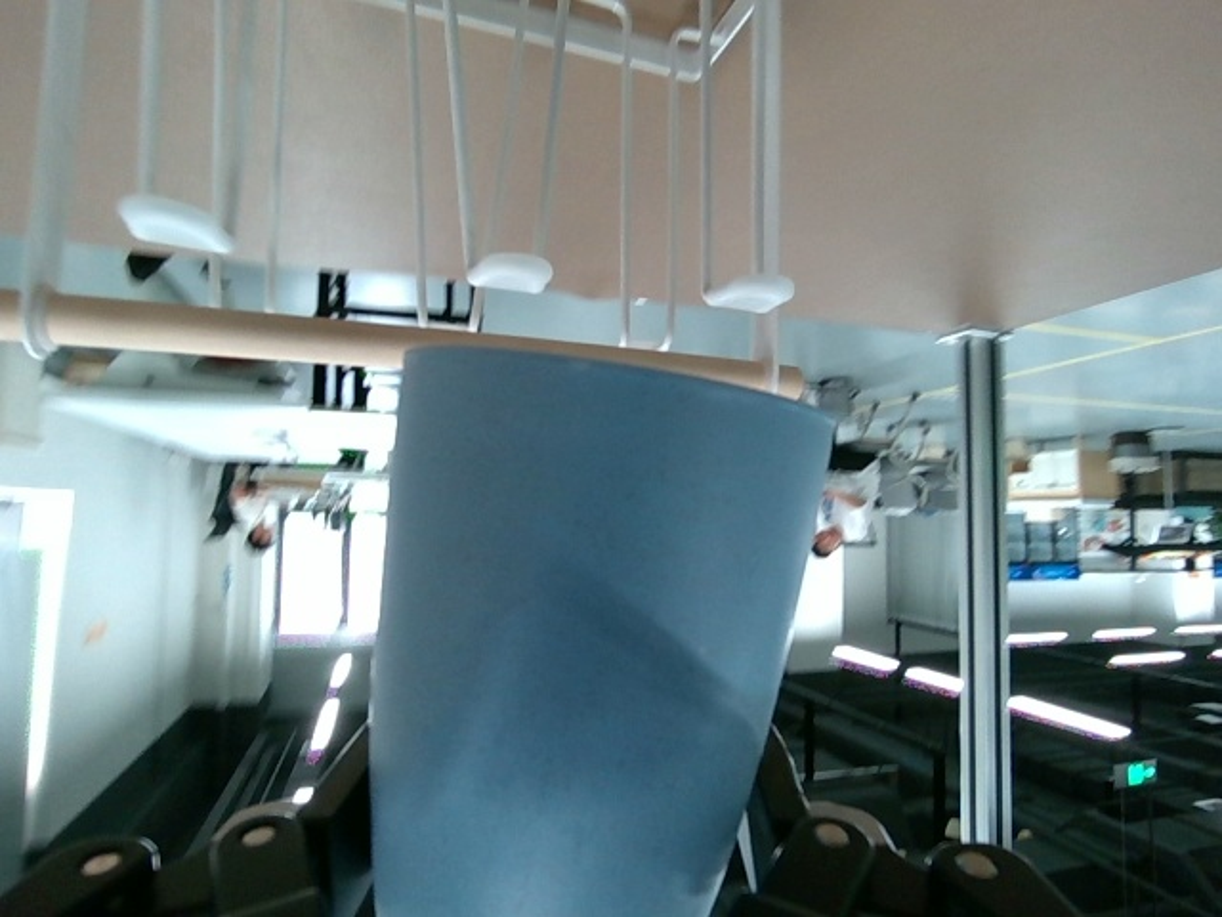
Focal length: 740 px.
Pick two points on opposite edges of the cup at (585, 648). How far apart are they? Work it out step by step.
Physical size ≈ 6.4 cm
Edge pixels: (380, 626), (782, 670)
Size in pixels = √((782 - 380)² + (670 - 626)²) = 404 px
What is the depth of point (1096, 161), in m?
0.45
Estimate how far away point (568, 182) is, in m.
0.48
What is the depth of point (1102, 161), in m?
0.45
